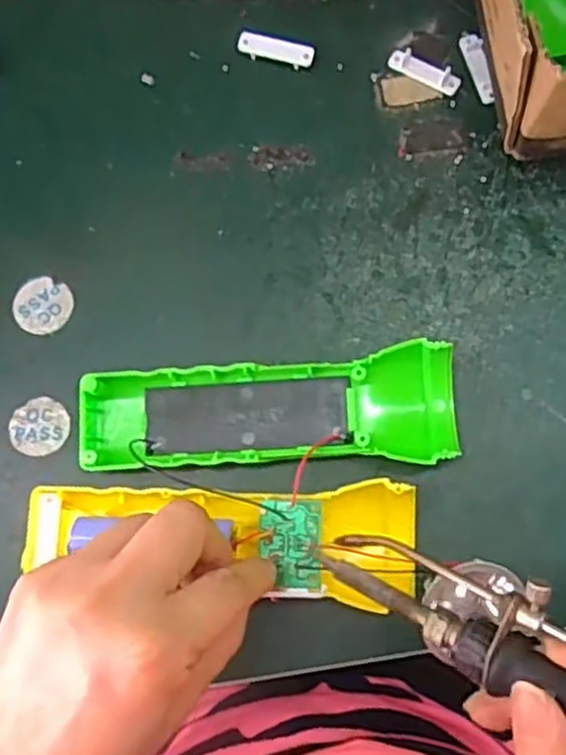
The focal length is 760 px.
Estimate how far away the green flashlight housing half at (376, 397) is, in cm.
33.3
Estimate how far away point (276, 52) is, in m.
0.372
